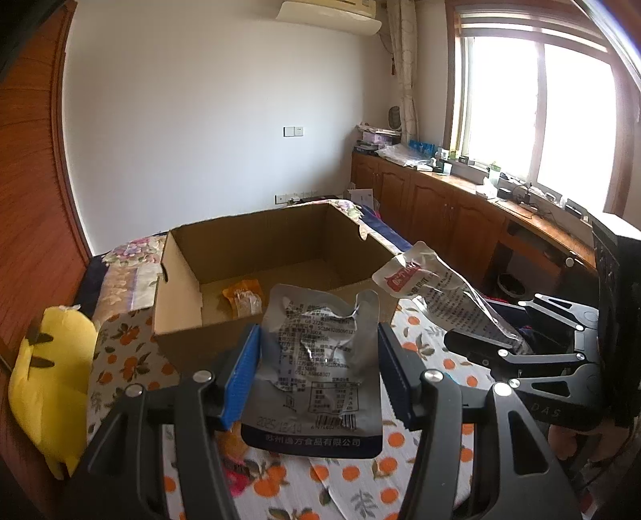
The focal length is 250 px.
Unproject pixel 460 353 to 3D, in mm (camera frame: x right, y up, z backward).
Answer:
(101, -62, -145)

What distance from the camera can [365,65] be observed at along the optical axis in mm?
1691

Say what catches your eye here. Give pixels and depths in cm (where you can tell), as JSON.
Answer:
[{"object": "orange-wrapped snack", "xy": [244, 300], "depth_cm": 38.1}, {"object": "silver snack pouch", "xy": [317, 368], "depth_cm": 10.1}, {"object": "yellow plush toy", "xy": [48, 376]}, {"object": "open cardboard box", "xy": [257, 240], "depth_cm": 44.0}]

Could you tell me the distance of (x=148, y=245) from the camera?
1003 mm

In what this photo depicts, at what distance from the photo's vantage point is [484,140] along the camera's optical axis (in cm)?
139.9

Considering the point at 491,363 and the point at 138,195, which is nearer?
the point at 491,363

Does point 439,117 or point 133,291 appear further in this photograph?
point 439,117

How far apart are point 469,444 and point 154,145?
2.156 meters

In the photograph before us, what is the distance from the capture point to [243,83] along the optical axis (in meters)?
1.429

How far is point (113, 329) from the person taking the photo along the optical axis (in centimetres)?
31.6

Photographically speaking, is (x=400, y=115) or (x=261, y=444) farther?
(x=400, y=115)

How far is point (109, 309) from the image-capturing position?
1.946 ft

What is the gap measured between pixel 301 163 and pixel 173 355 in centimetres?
206.9

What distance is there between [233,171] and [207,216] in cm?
43.7

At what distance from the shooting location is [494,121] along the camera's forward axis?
49.54 inches

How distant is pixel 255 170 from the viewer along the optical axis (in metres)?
1.887

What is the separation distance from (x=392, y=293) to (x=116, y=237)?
2.246 m

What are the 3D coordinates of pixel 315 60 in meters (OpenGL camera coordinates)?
(-0.025, 1.709, -1.521)
